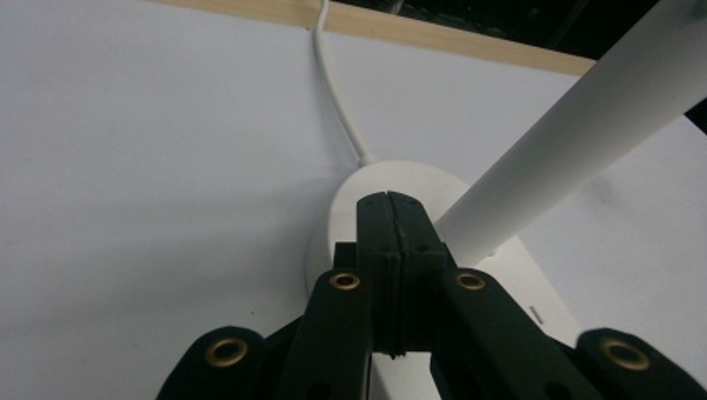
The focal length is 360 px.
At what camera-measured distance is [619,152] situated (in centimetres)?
9.0

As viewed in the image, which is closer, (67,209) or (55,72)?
(67,209)

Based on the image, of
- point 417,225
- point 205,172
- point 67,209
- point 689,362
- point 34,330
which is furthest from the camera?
point 689,362

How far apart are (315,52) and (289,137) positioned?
8.9 cm

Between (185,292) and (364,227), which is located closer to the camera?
(364,227)

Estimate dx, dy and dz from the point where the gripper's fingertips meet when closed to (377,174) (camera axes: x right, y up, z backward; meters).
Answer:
(0.001, 0.019, -0.048)

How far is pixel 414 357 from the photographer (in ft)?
0.317

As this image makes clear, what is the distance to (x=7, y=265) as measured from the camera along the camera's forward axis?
11.6 centimetres

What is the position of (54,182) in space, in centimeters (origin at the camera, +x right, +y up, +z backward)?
(-11.4, 0.7, -13.6)

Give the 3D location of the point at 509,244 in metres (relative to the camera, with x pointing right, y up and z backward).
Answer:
(0.071, -0.020, -0.166)

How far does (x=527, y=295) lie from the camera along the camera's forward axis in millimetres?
152

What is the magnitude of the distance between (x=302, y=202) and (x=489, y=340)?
0.423 ft

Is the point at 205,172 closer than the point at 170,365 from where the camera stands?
No

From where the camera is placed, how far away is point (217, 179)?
0.164 metres

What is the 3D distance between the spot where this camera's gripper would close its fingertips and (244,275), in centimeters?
6.5

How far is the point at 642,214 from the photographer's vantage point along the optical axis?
304 millimetres

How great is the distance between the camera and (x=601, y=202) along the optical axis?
0.288m

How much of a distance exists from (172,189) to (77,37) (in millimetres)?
104

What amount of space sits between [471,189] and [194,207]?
111 mm

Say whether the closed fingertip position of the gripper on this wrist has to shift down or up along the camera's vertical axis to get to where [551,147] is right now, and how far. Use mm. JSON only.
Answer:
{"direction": "up", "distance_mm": 22}

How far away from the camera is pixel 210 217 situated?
152mm

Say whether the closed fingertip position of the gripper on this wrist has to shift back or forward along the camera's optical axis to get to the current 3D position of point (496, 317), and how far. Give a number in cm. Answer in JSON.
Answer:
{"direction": "back", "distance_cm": 5.3}

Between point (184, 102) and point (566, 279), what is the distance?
23.8 cm

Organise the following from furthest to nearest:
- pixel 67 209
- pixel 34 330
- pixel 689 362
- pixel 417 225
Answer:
pixel 689 362
pixel 67 209
pixel 34 330
pixel 417 225

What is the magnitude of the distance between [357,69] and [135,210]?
180 millimetres

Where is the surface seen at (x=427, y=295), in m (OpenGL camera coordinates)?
(0.016, -0.020, -0.077)

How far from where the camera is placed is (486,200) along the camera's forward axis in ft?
0.378
